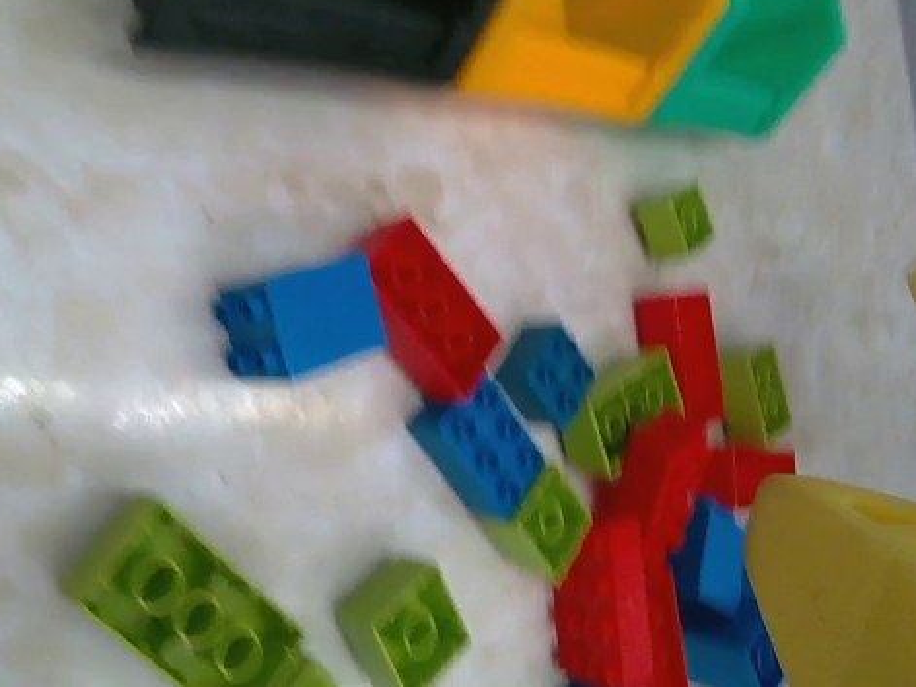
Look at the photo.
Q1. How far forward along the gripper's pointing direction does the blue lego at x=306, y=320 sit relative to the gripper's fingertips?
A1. Around 12 centimeters.

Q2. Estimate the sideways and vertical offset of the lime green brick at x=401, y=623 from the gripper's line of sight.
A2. 1 centimeter right and 15 centimeters down.

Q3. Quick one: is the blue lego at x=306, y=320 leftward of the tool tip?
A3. Yes.

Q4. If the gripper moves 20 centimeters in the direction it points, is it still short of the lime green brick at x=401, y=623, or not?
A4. No.

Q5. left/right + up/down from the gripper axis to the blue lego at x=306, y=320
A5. Move the gripper 2 centimeters left and 5 centimeters down.

